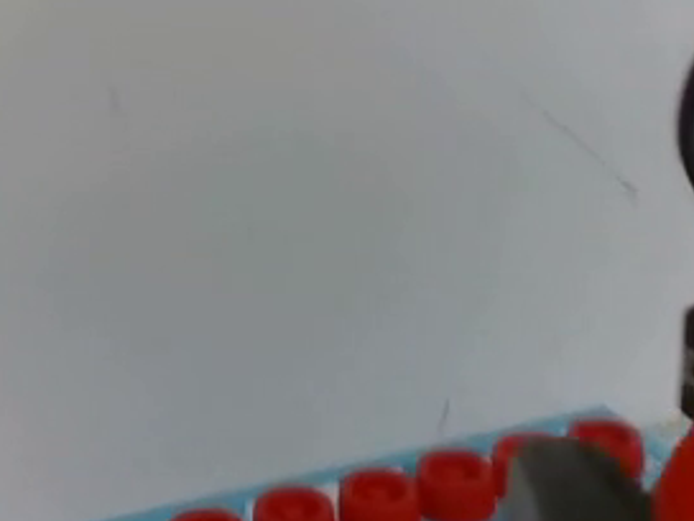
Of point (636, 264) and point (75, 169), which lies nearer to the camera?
Point (75, 169)

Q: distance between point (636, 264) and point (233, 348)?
22.5 centimeters

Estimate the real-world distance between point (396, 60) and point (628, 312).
20.6 centimeters

